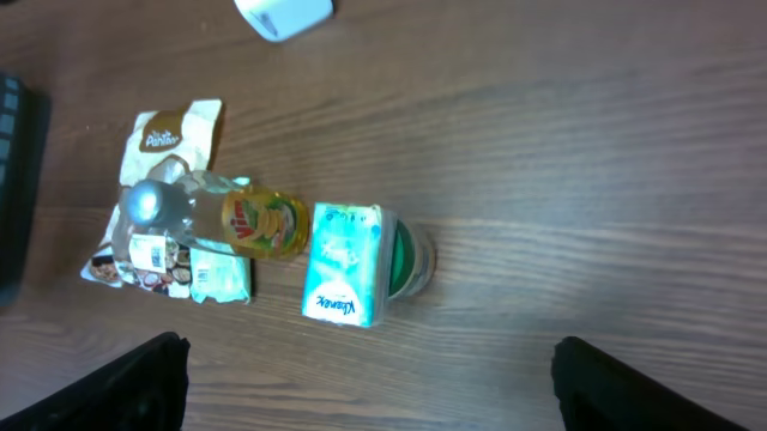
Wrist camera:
**How far away is the white barcode scanner @ (283, 23) from the hand's fingertips? In millimeters, please. Format: JSON**
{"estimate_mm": 407}

**How far should the end effector advance along its axis to be level with the bottle @ (224, 217)? In millimeters, please. Format: JSON**
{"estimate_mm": 186}

**How far to the left or right of where the gripper is pointing is the bottle @ (224, 217)? In millimeters, please. Format: JSON Positive means left.**
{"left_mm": 116}

